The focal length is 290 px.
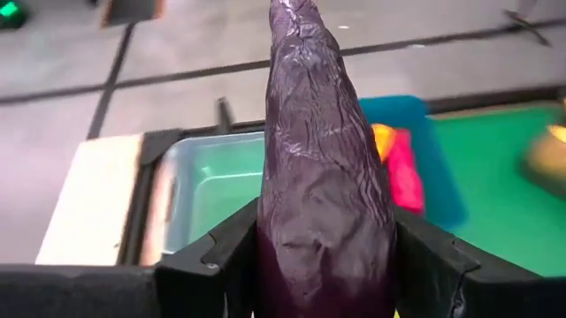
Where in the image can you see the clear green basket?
[212,181]

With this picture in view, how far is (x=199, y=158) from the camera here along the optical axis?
17.19 inches

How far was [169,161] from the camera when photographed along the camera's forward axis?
0.434 metres

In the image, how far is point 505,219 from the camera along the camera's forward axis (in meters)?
0.361

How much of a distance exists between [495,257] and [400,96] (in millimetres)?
372

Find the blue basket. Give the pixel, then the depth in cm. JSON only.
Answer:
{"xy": [416, 150], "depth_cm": 37.5}

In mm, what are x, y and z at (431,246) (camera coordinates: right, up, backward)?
(34, -20, -66)

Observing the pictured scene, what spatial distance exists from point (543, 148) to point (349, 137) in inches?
16.44

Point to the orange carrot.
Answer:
[382, 140]

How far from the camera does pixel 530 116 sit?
1.445 ft

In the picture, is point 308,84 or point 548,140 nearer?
point 308,84

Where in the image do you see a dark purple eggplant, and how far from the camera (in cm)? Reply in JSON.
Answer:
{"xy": [320, 168], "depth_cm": 7.8}

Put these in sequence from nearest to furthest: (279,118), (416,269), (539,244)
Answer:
(416,269), (279,118), (539,244)

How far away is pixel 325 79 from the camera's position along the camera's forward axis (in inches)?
3.79

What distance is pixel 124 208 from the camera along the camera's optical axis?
0.391 meters

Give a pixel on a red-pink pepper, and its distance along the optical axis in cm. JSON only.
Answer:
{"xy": [404, 168], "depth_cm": 35.3}

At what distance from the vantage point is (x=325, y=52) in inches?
4.12

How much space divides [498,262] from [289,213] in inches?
1.83

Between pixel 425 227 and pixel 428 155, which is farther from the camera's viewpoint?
pixel 428 155

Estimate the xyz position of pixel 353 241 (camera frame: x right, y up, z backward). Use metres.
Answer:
(0.017, -0.020, -0.070)

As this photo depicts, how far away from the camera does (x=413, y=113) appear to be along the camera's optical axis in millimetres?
389

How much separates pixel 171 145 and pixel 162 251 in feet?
0.560
